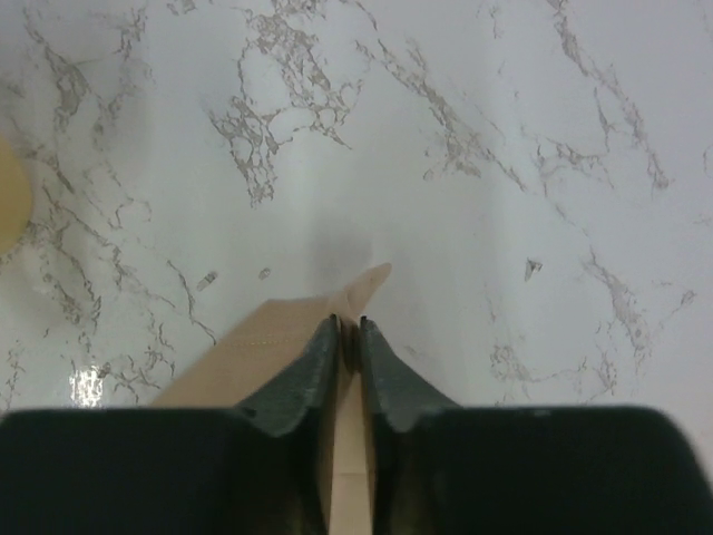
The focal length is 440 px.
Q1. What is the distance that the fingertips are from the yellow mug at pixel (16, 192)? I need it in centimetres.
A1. 13.6

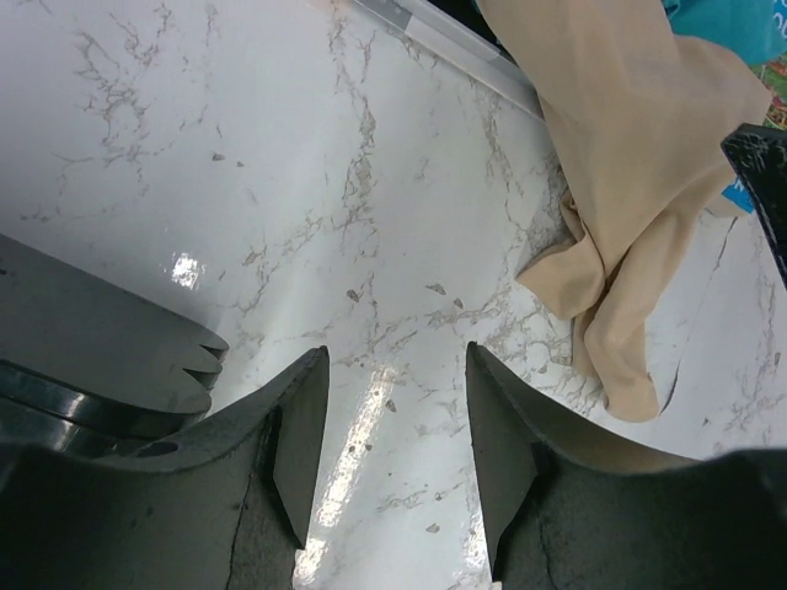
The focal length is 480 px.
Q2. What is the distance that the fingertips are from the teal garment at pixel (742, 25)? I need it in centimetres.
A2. 37.7

